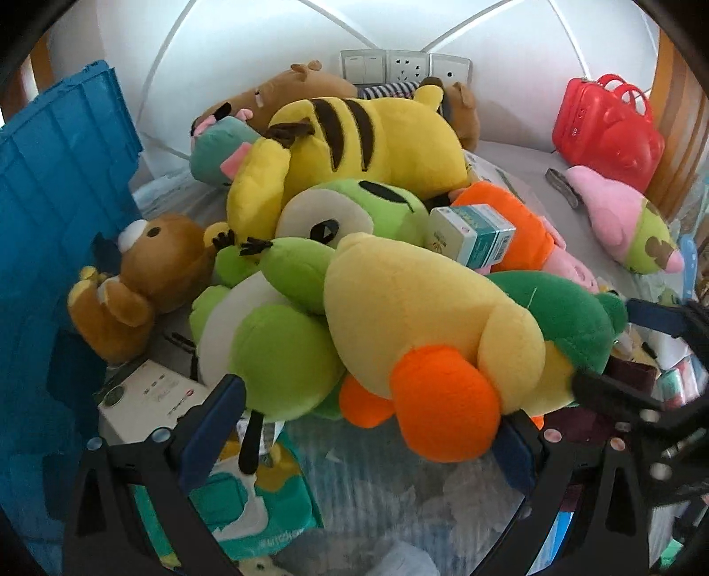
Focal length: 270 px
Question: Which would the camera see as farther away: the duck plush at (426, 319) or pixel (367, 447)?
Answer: pixel (367, 447)

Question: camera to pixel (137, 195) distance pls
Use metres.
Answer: about 0.43 m

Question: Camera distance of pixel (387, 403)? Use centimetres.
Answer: about 14 cm

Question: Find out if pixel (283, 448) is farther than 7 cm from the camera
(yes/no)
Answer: yes

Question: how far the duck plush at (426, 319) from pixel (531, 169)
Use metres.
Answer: about 0.52 m

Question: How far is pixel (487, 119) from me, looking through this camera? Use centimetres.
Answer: about 45 cm

